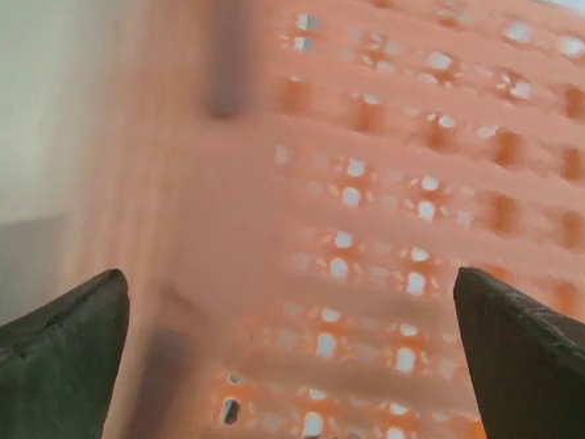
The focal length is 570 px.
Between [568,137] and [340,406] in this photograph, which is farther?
[568,137]

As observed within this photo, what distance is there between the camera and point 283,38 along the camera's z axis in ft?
0.551

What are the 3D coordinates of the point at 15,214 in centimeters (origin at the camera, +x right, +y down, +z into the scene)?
(-5.9, -0.1, 12.1)

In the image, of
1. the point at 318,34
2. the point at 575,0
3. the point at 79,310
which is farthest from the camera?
the point at 575,0

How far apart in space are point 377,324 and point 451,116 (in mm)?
69

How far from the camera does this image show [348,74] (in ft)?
0.560

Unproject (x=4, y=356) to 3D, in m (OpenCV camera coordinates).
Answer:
(-0.045, 0.021, 0.089)

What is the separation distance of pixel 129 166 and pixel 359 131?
0.223ft

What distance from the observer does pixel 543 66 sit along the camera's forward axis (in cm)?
18.6

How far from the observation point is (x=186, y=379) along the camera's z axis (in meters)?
0.147

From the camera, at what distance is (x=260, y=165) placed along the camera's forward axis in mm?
160

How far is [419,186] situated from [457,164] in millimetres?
15

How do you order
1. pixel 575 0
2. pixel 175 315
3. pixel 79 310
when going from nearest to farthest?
pixel 79 310 < pixel 175 315 < pixel 575 0

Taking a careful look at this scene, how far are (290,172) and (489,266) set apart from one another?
0.066 metres

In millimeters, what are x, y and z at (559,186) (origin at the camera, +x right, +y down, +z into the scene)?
(85, -11, 179)

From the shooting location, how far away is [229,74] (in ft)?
0.533

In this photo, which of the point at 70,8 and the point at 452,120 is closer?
the point at 70,8

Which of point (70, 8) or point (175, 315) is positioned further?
point (175, 315)

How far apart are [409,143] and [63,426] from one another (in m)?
0.119

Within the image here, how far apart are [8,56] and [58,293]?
0.064 meters

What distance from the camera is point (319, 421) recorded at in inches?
5.98

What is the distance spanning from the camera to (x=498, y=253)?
17.1 centimetres

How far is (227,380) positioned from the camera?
14.9cm
